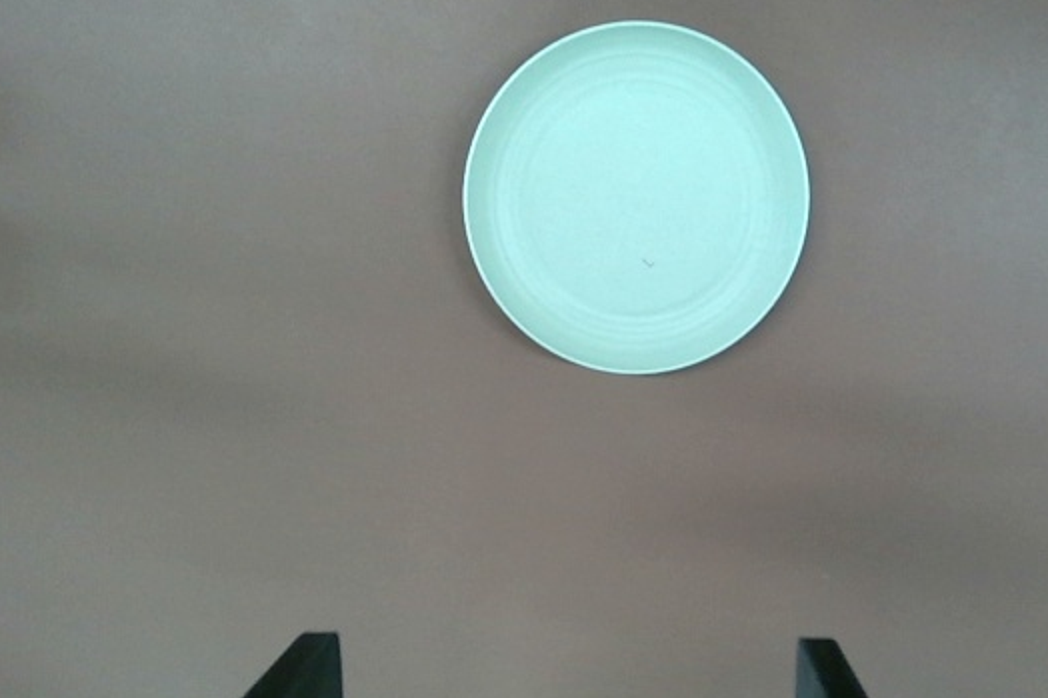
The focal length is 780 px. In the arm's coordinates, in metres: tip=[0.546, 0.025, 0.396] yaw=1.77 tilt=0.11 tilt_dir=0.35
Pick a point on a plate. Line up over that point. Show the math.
Plate: at (637, 185)
Where the gripper would land: (595, 335)
Offset right in the image ≈ 0.030 m
Offset up in the image ≈ 0.100 m
Image right, in the arm's axes = (cos(yaw), sin(yaw)) = (cos(1.77), sin(1.77)) = (-0.198, 0.980)
Image up, in the arm's axes = (-sin(yaw), cos(yaw)) = (-0.980, -0.198)
Move = offset right * image right + offset up * image up = 0.030 * (-0.198, 0.980) + 0.100 * (-0.980, -0.198) = (-0.104, 0.010) m
Goal = tip + move = (0.546, 0.025) + (-0.104, 0.010) = (0.442, 0.035) m
Length of the move = sqrt((-0.104)^2 + 0.010^2) = 0.104 m
Lined up before moving (within 0.02 m)? 0.104 >= 0.02, so no
